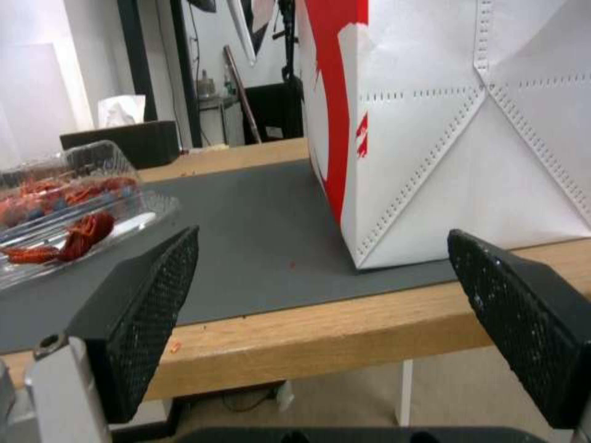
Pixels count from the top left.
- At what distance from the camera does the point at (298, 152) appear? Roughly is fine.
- 673 mm
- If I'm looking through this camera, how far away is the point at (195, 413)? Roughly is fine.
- 1128 mm
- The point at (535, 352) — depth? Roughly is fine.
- 77 mm
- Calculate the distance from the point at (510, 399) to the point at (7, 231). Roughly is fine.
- 1384 mm
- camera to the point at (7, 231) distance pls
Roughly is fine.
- 359 mm
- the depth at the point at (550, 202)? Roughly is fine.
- 236 mm
